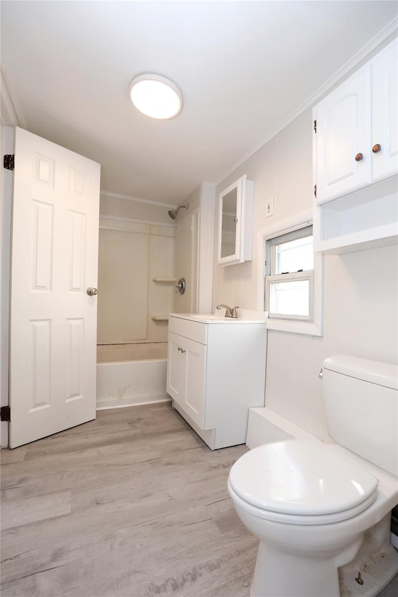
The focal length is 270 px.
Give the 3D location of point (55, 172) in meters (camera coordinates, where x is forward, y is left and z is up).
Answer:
(1.88, 0.99, 0.86)

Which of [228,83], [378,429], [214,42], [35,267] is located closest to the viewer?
[378,429]

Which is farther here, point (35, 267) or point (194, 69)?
point (35, 267)

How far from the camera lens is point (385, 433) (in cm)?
95

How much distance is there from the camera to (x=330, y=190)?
118cm

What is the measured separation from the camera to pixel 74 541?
108 centimetres

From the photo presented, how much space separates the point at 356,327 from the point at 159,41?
5.23ft

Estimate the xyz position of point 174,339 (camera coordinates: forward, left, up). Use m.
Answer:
(2.26, 0.20, -0.34)

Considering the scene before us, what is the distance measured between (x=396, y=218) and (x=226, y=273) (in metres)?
1.46

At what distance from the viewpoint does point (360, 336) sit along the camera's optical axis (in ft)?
4.09

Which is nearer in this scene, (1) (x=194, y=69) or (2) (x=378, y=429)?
(2) (x=378, y=429)

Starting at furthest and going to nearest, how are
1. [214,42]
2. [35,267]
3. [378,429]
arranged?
[35,267] → [214,42] → [378,429]

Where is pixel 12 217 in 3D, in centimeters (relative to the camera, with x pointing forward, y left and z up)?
(169, 115, 50)

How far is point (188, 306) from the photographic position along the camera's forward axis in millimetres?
2975

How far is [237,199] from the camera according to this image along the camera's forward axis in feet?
6.91

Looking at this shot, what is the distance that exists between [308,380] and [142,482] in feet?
3.41

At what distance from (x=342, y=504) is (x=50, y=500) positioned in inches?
50.3

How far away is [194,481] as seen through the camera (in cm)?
144

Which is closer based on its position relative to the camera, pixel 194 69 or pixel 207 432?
pixel 194 69

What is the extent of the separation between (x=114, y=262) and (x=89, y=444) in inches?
78.1

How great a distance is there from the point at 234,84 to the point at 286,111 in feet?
1.27

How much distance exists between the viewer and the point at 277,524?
0.76 m

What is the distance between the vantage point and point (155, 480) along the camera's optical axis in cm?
145
